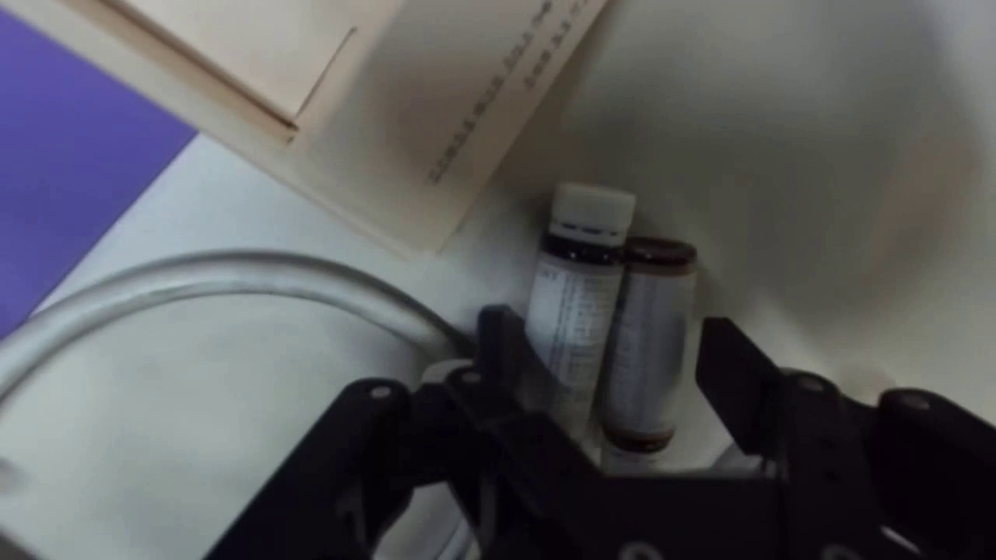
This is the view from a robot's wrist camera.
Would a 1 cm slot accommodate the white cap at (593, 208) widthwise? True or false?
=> false
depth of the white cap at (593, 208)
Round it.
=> roughly 0.15 m
